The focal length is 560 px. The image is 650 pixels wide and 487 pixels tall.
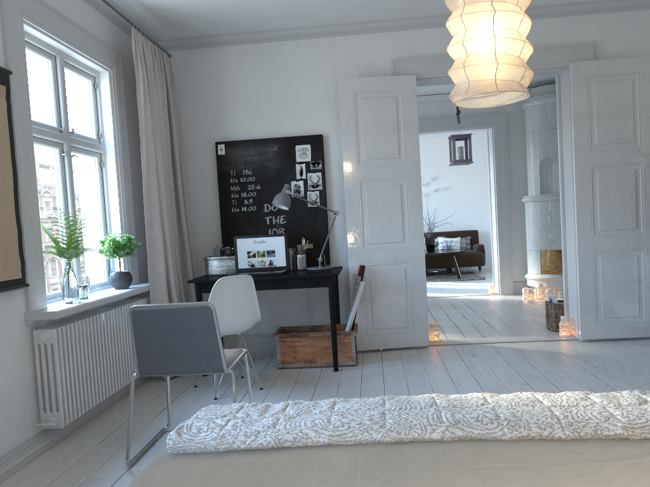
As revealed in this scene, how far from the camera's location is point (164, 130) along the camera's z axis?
449 centimetres

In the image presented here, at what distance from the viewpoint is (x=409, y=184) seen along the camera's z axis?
4813mm

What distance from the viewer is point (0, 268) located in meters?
2.77

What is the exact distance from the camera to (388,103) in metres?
4.77

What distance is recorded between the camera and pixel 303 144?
4900 millimetres

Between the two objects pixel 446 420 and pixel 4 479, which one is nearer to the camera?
pixel 446 420

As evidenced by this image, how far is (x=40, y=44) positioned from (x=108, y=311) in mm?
1694

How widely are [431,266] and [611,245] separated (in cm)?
620

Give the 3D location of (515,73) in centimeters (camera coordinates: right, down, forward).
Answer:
(73, -70, 216)

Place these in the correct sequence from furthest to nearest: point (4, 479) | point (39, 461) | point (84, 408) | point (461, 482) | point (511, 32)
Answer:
1. point (84, 408)
2. point (39, 461)
3. point (4, 479)
4. point (511, 32)
5. point (461, 482)

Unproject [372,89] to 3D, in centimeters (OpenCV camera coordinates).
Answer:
(40, -139, 475)

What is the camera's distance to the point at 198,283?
4.35m

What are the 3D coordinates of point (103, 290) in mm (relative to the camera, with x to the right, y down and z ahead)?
(-1587, 260, 4027)

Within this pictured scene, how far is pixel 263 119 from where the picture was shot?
497 centimetres

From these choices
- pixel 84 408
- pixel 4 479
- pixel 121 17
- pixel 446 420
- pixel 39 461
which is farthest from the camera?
pixel 121 17

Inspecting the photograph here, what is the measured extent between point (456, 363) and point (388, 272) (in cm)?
96

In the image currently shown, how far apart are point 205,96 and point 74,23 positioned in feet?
4.83

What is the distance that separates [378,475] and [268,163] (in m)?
3.95

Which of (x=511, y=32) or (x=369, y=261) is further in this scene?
(x=369, y=261)

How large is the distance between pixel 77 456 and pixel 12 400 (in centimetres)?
44

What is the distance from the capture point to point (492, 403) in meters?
1.54

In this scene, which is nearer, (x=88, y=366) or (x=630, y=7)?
(x=88, y=366)

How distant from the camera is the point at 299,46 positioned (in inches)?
193
